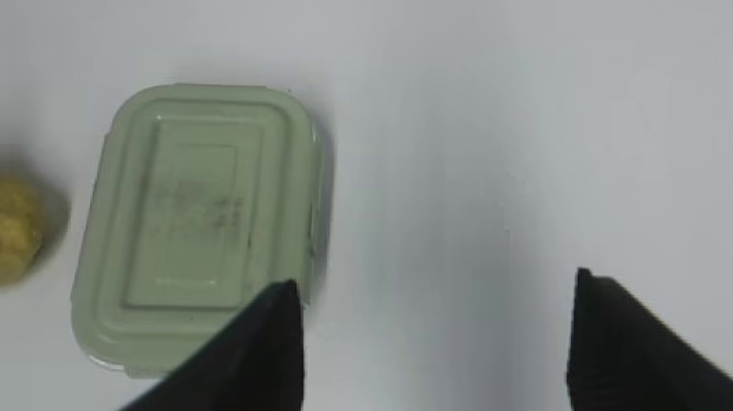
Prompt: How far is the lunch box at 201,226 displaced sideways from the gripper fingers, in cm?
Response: Looks like 10.8 cm to the left.

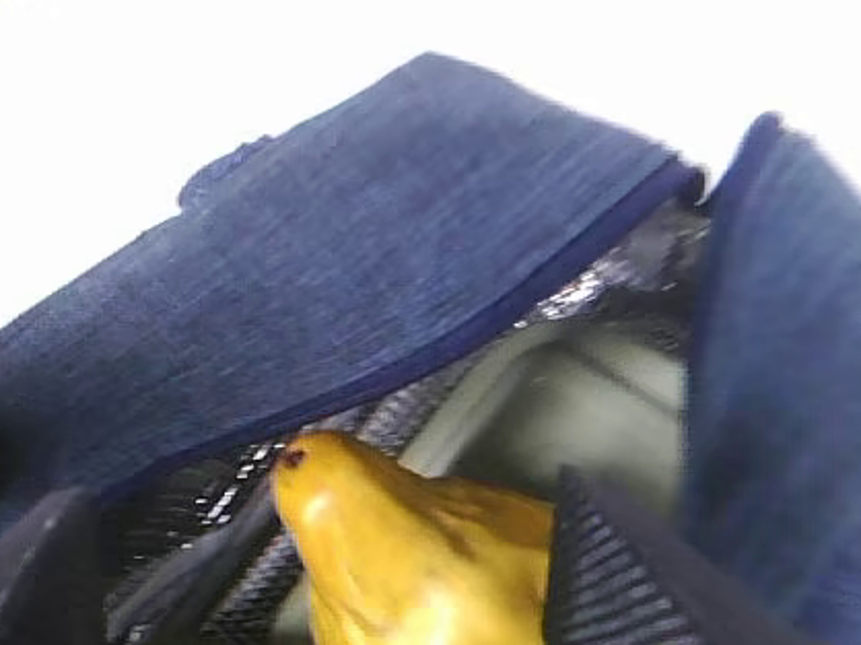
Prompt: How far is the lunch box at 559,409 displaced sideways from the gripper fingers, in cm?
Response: Looks like 7.0 cm to the right.

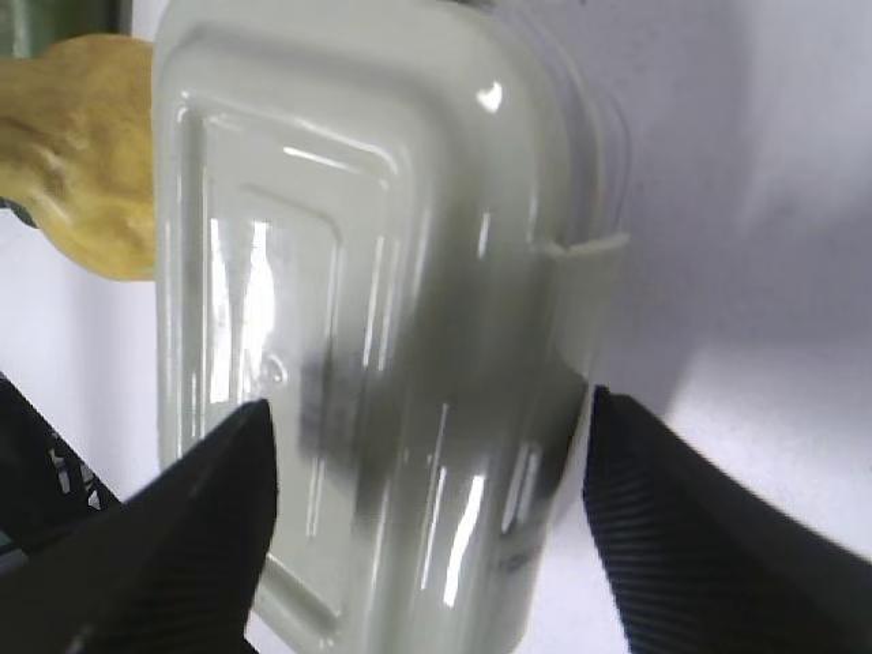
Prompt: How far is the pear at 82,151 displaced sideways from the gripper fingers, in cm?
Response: Looks like 9.4 cm to the left.

